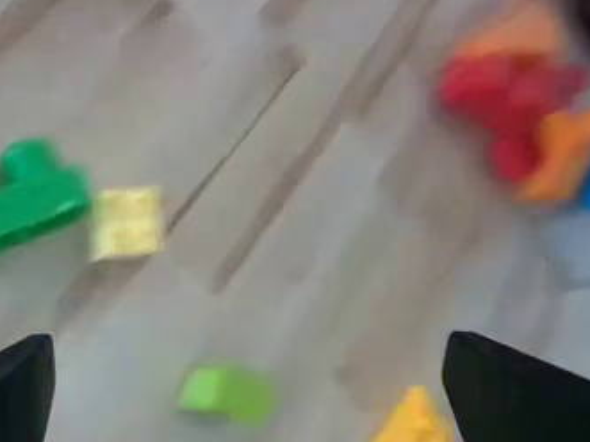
Q1. how far away is the spot at (409, 193) from the camera in this shot
A1. Approximately 413 mm

Q2. In terms of depth, which comes first from the camera: the spot at (483, 287) or the spot at (57, 209)?
A2. The spot at (57, 209)

Q3. How far away from the viewer does the spot at (293, 207) sit?
A3. Approximately 352 mm

Q4. If I'm looking through this camera, how far away is the spot at (467, 327)?
A4. Approximately 425 mm

